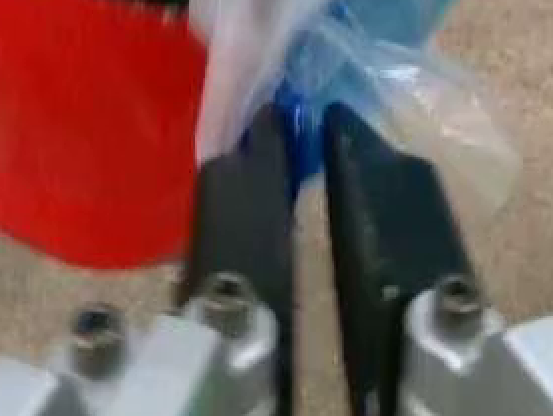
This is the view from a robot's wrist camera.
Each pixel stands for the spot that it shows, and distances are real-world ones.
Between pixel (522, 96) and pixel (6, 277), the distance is thirty-nine centimetres.
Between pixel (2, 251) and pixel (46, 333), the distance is seven centimetres.
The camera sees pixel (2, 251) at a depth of forty-seven centimetres.
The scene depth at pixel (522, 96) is forty-eight centimetres.
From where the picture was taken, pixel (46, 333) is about forty-four centimetres away.
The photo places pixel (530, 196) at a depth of forty-five centimetres.
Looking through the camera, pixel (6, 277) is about forty-six centimetres away.
